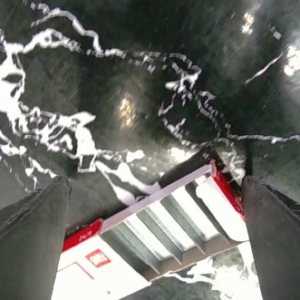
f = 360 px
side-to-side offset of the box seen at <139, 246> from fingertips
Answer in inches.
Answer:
Left 0.3 inches.
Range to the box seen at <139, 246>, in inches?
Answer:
6.6 inches.
